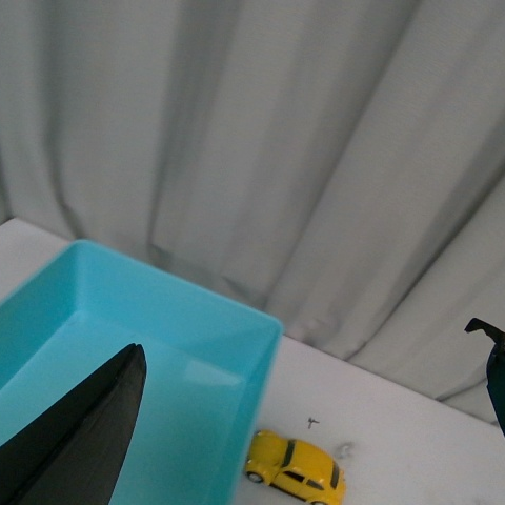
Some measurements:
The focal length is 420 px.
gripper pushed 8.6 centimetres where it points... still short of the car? yes
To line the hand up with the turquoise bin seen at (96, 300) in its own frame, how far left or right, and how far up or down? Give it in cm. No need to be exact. left 21 centimetres, down 21 centimetres
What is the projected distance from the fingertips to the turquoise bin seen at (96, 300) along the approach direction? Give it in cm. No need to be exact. roughly 32 centimetres
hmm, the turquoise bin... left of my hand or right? left
